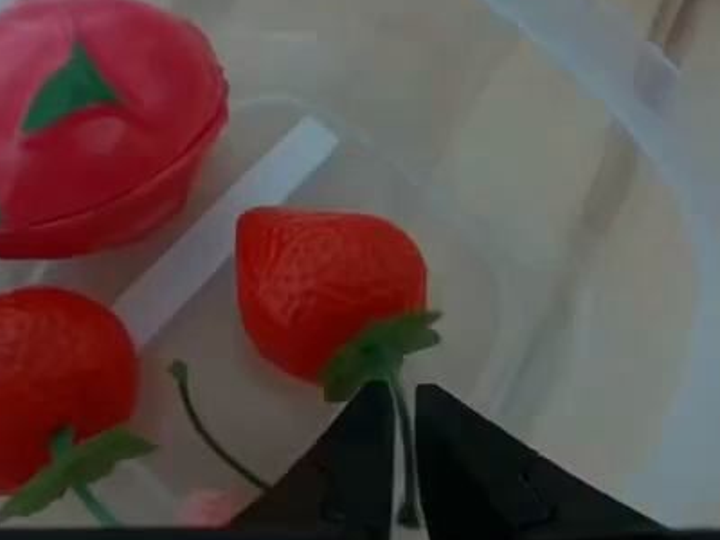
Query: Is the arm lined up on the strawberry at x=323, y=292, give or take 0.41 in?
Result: no
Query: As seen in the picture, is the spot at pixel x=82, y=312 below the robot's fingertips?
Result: no
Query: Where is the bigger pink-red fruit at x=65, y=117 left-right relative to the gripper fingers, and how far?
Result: left: 6.1 cm
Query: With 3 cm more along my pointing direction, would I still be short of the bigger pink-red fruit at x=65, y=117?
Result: no
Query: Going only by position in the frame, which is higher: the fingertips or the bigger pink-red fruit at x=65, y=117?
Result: the bigger pink-red fruit at x=65, y=117
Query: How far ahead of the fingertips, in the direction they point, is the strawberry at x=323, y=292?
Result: about 1.3 cm
